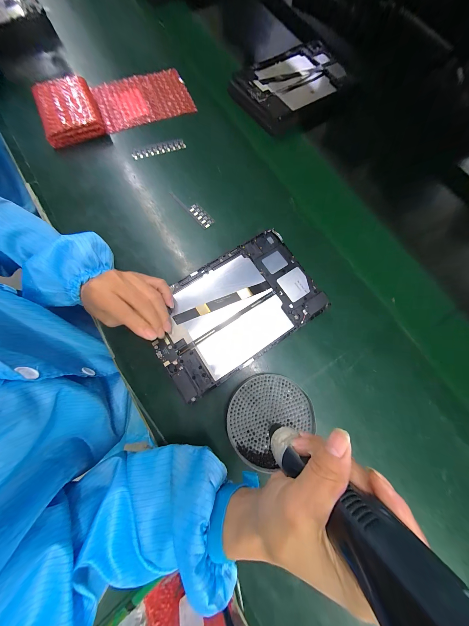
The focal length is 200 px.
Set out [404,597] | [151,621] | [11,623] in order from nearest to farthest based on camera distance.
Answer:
1. [404,597]
2. [11,623]
3. [151,621]

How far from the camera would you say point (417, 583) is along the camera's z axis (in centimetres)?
8.2

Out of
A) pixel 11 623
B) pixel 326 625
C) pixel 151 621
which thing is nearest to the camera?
pixel 11 623

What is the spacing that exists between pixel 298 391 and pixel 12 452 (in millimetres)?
304

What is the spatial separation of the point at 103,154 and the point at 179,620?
0.91 m

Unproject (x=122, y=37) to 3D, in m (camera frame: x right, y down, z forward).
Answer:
(-0.320, -0.787, 0.567)

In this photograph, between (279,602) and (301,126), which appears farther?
(301,126)

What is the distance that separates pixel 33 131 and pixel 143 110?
20.5cm

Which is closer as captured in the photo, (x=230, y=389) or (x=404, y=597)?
(x=404, y=597)

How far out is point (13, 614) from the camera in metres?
0.15

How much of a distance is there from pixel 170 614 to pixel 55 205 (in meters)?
0.80

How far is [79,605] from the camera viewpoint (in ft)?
0.59

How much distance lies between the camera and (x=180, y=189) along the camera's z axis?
39.3 centimetres

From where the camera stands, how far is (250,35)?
1.850 ft

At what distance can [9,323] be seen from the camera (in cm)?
23.0

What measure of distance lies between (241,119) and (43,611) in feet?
2.32

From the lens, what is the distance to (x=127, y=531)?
0.682ft

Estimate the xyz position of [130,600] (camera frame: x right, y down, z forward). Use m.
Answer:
(-0.166, 0.458, 0.316)

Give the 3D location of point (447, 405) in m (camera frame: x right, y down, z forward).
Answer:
(0.320, 0.140, 0.299)

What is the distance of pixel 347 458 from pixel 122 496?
0.25 meters

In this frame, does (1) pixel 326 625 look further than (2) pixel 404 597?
Yes

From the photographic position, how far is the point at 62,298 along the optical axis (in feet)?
0.85

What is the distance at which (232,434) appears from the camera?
26.0 centimetres
